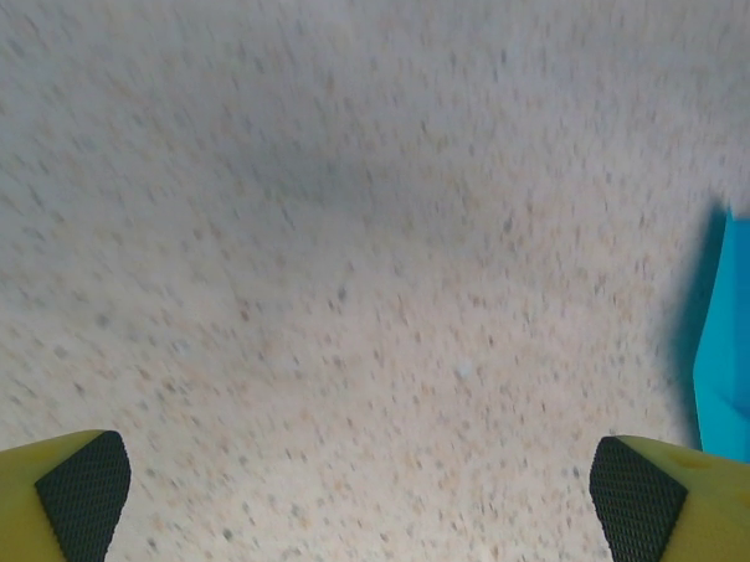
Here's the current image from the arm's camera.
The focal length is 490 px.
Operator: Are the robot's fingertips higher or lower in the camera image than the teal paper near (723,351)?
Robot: lower
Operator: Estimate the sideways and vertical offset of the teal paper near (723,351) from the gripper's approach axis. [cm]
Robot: 18.2 right / 6.8 down
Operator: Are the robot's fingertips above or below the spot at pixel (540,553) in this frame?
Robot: above
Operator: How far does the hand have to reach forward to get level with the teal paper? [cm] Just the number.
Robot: 13.3
